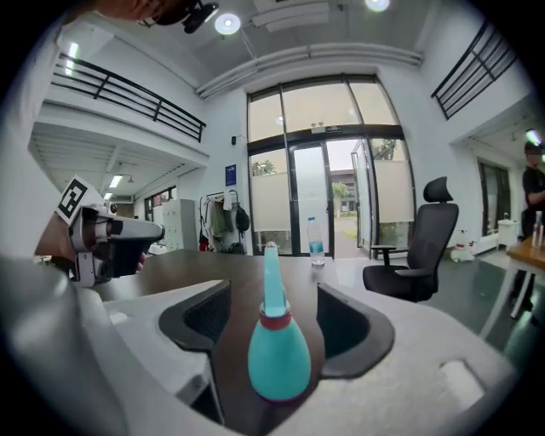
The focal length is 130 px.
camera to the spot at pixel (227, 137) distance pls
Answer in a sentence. The camera is separated from the spot at pixel (227, 137) by 2.62 meters.
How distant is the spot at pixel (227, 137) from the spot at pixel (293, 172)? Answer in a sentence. Going straight from the spot at pixel (293, 172) to the spot at pixel (227, 137) covers 1.76 meters.
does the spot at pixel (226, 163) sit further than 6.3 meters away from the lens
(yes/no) No
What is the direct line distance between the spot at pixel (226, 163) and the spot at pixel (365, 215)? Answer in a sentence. The distance separating the spot at pixel (226, 163) and the spot at pixel (365, 215) is roughly 3.16 meters.
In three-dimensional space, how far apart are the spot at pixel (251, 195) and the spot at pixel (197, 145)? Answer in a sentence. The distance separating the spot at pixel (251, 195) and the spot at pixel (197, 145) is roughly 1.70 meters.
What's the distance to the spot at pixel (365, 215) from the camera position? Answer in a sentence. The scene depth at the spot at pixel (365, 215) is 2.32 meters.
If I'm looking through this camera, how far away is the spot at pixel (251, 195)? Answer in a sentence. As far as I can tell, the spot at pixel (251, 195) is 2.83 meters from the camera.
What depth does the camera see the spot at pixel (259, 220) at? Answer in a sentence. The spot at pixel (259, 220) sits 2.83 meters from the camera.
